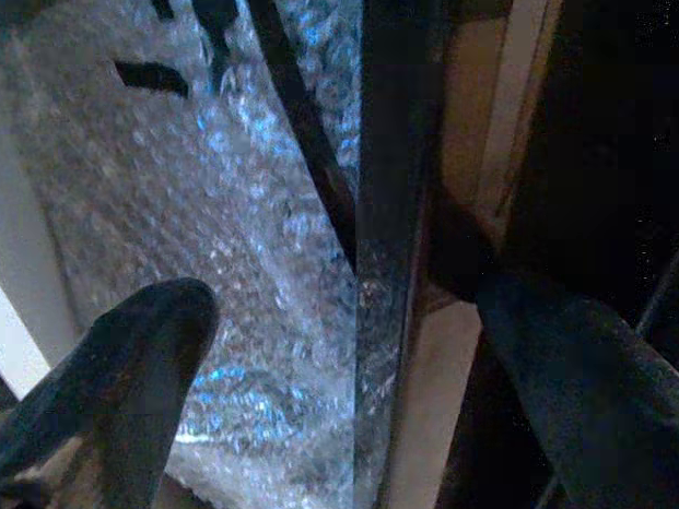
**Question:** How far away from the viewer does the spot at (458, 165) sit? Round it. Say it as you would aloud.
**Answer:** three inches

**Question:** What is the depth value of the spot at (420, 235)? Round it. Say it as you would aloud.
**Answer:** three inches

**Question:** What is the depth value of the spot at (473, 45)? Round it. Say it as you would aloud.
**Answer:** three inches

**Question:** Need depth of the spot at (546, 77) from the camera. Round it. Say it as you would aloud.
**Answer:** three inches

